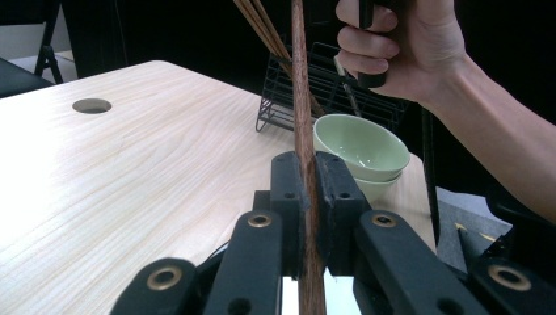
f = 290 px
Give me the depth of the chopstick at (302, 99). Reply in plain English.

Its depth is about 12.5 cm.

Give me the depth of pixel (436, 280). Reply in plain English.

Its depth is about 5.3 cm.

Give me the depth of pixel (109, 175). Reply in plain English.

Its depth is about 31.8 cm.

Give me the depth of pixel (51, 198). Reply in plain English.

Its depth is about 27.5 cm.

